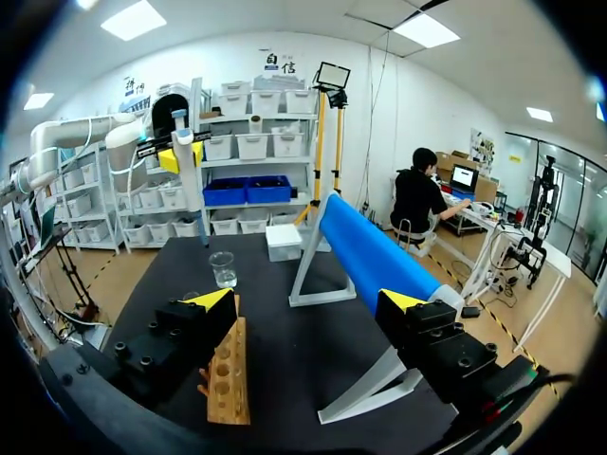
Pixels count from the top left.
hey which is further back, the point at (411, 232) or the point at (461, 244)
the point at (461, 244)
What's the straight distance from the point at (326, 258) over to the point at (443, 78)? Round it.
roughly 12 ft
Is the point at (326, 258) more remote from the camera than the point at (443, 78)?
no
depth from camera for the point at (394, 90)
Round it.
roughly 7 ft
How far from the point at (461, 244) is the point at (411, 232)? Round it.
roughly 5 ft
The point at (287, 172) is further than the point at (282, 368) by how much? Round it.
roughly 7 ft
